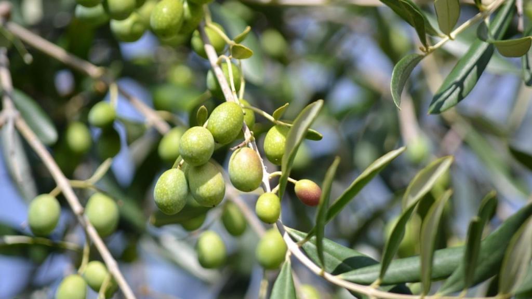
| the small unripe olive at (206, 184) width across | 1.5 centimeters |
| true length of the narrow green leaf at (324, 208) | 4.7 centimeters |
